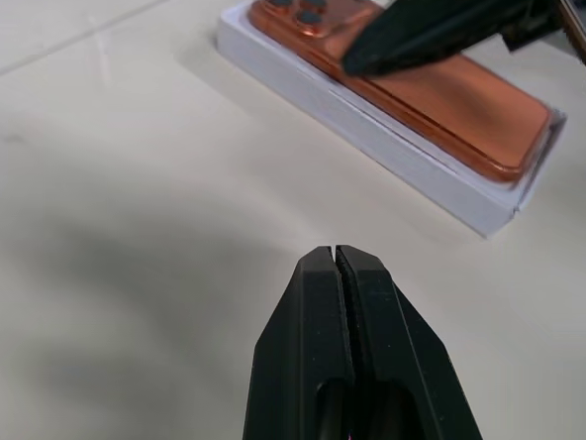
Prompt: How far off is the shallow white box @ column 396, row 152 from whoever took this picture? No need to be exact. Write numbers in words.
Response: One hundred eighty-nine millimetres.

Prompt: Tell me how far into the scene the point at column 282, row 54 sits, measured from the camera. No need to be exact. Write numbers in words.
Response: One hundred ninety-nine millimetres.

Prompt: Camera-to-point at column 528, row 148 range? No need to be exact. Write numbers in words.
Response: One hundred seventy-seven millimetres.

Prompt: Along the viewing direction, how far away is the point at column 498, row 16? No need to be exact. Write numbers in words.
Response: One hundred forty-six millimetres.

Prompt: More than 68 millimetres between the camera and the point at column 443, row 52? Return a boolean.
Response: True

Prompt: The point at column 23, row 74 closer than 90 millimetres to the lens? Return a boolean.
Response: False

